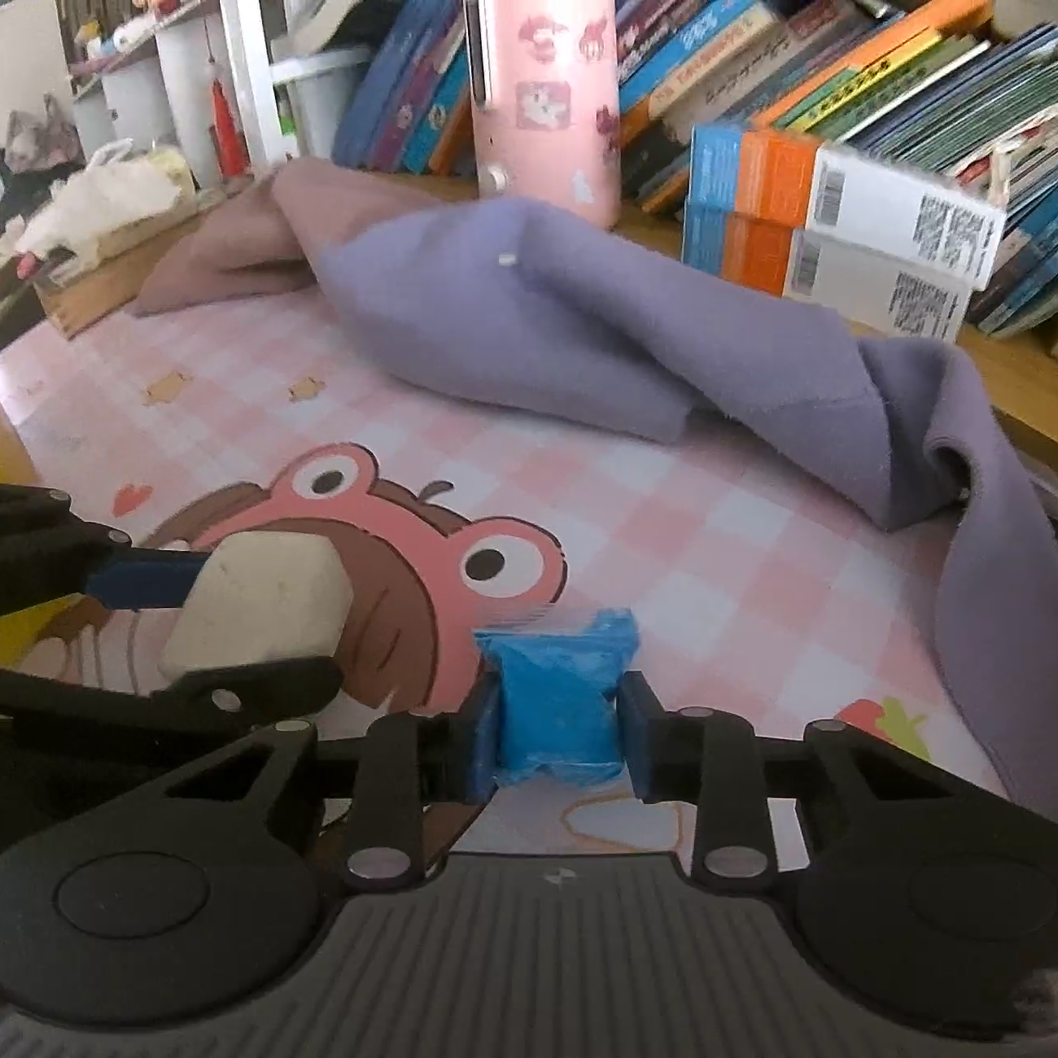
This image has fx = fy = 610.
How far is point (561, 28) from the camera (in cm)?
22.1
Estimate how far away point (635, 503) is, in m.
0.231
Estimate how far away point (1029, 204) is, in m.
0.193
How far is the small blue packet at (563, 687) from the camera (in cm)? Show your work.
True span ≈ 3.6 cm
Edge pixels: (557, 632), (574, 782)
Span in the image = sqrt((574 - 557)^2 + (782 - 632)^2) = 151 px
Distance from the camera = focal length * true span / span in the image = 610 * 3.6 / 151 = 14.5 cm
